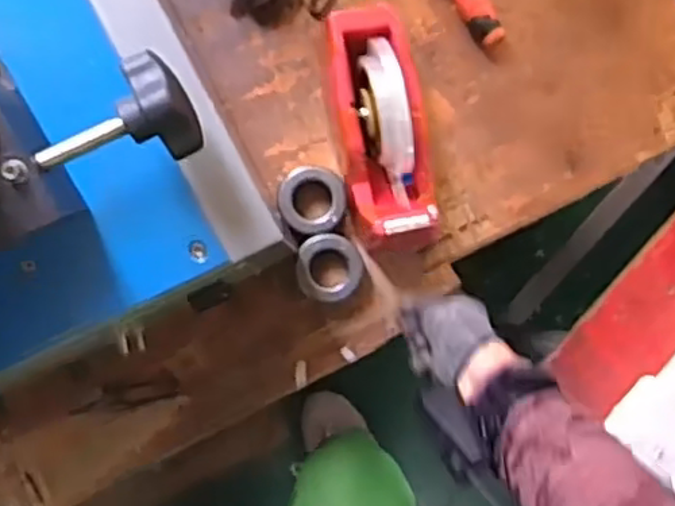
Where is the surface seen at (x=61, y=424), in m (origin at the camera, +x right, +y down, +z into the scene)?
(-0.245, 0.157, 0.751)

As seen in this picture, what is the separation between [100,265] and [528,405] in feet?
1.003

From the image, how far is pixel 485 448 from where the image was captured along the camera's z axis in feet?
1.739

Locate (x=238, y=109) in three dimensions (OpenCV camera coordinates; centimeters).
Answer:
(-8.5, -12.6, 73.6)

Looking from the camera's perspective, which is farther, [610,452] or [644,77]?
[644,77]

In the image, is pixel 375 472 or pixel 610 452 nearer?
pixel 610 452

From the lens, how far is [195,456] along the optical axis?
1379 millimetres

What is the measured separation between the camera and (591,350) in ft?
2.356

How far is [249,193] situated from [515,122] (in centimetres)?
31.1

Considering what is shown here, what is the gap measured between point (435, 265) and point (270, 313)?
0.163 m

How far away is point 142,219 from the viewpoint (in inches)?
21.97

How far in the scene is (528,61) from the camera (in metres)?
0.761

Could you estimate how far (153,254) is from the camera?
22.17 inches

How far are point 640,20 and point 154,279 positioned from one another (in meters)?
0.520

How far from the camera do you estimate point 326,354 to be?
763 millimetres

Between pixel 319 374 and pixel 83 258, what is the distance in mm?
279

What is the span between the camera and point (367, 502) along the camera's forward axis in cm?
74.5

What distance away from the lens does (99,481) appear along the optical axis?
0.759 m

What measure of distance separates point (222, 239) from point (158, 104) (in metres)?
0.123

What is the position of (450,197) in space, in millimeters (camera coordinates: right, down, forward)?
(109, -51, 752)
